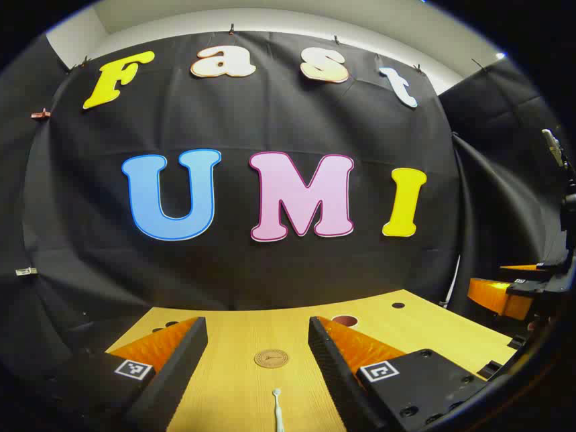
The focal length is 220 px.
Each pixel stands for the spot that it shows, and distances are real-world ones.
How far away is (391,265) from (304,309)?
1.348 feet

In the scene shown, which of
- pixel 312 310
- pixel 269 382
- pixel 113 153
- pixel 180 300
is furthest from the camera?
pixel 312 310

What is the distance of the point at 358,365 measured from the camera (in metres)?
0.075

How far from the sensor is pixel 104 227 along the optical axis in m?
0.513

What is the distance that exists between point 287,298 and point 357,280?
0.278 meters

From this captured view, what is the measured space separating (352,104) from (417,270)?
2.760 ft

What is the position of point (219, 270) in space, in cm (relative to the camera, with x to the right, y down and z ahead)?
(-22.2, 20.5, 65.9)

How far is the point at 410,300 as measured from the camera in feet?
2.412

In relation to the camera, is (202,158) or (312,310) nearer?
(202,158)

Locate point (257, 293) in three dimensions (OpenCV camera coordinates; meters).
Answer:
(-0.103, 0.311, 0.708)

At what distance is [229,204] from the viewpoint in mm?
638

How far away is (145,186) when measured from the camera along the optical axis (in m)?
0.552

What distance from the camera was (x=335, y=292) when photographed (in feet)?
2.490

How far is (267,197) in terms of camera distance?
0.665m

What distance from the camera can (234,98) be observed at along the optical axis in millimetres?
618

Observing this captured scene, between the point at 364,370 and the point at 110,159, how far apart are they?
80.7 cm

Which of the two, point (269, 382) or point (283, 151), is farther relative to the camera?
point (283, 151)

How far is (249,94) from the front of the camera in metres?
0.629

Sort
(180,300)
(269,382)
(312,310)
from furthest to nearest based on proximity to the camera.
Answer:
(312,310) > (180,300) > (269,382)

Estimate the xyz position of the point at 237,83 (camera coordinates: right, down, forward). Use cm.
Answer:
(-16.1, -54.1, 61.6)

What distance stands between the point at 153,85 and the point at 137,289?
2.803ft

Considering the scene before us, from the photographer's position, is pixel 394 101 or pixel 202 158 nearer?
pixel 202 158

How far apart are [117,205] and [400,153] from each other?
106.2cm
